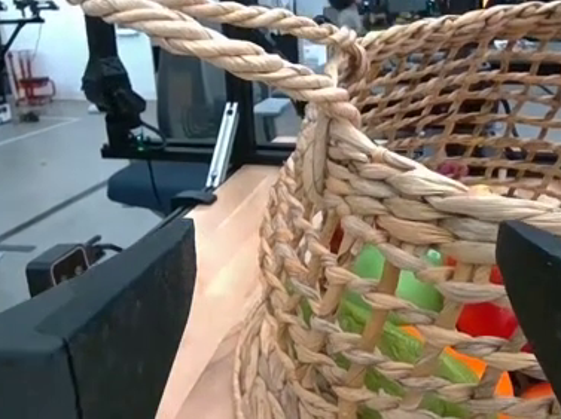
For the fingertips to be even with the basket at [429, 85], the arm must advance 0.26 meters.
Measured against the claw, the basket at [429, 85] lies right.
